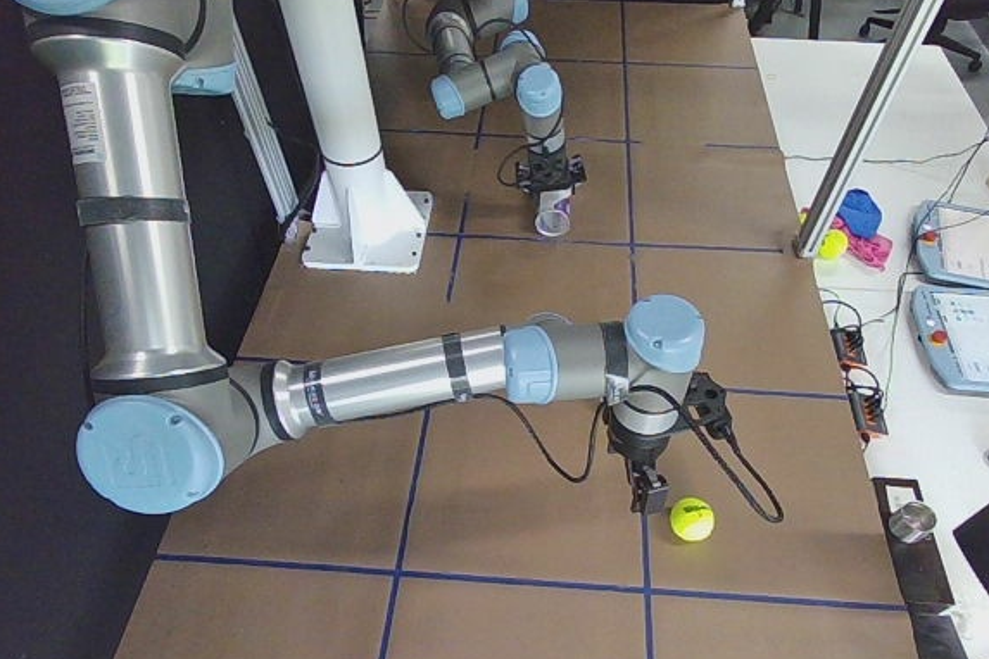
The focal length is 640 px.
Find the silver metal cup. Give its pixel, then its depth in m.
(913, 521), 1.083 m
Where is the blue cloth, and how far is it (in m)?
(860, 213), 1.647 m
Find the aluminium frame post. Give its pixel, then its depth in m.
(858, 145), 1.201 m
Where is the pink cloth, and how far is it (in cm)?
(877, 249), 158.0 cm
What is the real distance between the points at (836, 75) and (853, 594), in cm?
181.1
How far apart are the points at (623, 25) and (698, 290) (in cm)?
118.6
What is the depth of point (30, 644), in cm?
90.1
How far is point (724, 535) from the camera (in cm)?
105.8
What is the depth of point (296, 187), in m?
1.405
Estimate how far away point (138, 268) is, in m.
0.560
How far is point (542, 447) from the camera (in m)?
1.152
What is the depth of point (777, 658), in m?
0.949
